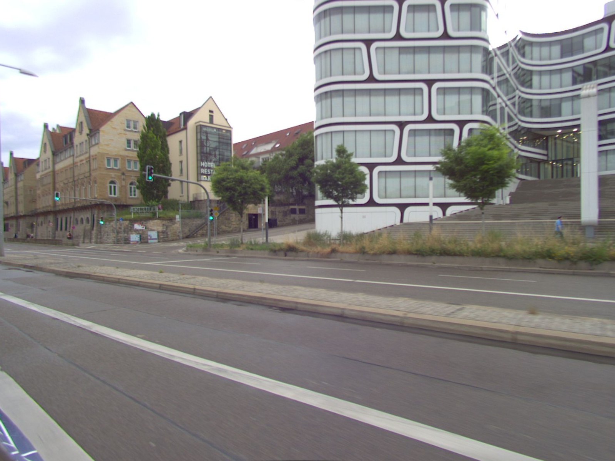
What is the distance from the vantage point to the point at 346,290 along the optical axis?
32.3ft

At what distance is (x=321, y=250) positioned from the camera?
21.8 m

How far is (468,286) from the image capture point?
10.6 m

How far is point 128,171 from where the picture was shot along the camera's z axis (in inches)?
2241

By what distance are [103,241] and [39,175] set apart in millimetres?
39478

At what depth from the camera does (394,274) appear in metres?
14.0

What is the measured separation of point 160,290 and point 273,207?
50.7 metres

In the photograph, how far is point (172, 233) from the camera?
158ft

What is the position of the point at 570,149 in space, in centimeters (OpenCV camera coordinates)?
(3892, -1163, 5731)

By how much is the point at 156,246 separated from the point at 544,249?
4036 cm

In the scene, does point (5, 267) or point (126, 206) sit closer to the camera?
point (5, 267)

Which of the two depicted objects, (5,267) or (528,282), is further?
(5,267)

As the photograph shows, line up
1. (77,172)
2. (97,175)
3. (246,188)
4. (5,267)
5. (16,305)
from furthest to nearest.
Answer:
(77,172), (97,175), (246,188), (5,267), (16,305)

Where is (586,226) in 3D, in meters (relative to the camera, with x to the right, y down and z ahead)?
(18.22, -0.27, 25.29)

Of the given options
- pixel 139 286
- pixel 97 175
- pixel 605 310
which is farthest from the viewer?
pixel 97 175

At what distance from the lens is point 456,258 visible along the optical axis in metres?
17.3

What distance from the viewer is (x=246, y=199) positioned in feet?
90.4

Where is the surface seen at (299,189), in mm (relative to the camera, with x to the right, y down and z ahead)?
(-1417, -6617, 64036)

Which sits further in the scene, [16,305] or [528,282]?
[528,282]

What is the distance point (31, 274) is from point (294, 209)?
4970 centimetres

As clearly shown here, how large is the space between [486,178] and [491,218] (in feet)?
48.8

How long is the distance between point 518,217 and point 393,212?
31.6 ft

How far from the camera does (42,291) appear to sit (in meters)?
10.5
